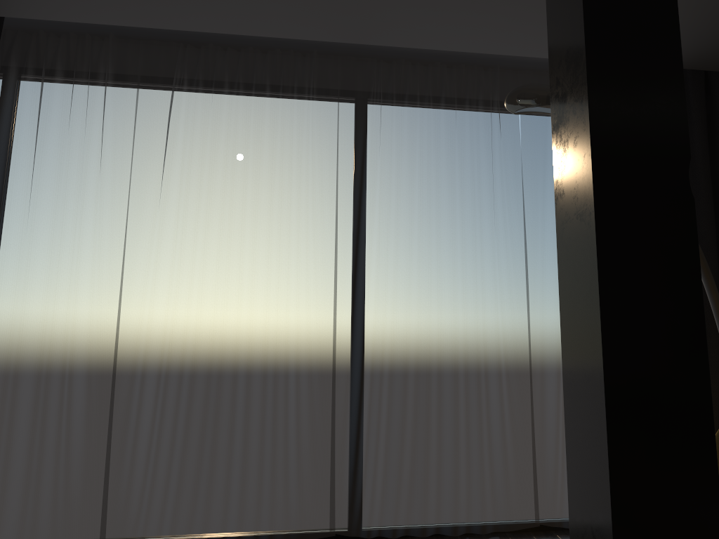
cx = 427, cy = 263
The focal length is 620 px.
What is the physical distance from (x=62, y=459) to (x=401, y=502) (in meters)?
1.68

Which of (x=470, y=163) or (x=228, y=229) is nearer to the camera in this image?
(x=228, y=229)

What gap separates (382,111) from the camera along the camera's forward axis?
3.65m

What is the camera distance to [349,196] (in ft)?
11.4

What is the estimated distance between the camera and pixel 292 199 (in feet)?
11.3

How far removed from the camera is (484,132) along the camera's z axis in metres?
3.66

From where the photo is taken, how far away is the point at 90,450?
3049 mm

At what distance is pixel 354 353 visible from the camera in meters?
3.35

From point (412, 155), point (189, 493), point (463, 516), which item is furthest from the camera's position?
point (412, 155)

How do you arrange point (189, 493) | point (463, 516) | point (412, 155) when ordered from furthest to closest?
point (412, 155), point (463, 516), point (189, 493)

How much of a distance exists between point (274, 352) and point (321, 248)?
24.3 inches

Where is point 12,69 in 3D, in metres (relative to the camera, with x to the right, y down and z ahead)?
(-2.21, -1.04, 3.30)

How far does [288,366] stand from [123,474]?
3.06 ft

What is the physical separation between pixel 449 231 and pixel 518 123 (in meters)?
0.84

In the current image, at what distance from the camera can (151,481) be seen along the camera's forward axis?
9.99 feet

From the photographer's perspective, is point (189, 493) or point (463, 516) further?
point (463, 516)

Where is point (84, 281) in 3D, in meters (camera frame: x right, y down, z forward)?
(-1.75, 0.09, 3.16)

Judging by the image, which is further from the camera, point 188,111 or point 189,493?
point 188,111

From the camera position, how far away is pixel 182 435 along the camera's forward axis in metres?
3.10

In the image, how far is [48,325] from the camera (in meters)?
3.11

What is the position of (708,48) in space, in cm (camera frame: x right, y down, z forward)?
(146, -111, 321)

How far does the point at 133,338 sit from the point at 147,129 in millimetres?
1130

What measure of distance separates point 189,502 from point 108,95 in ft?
7.16
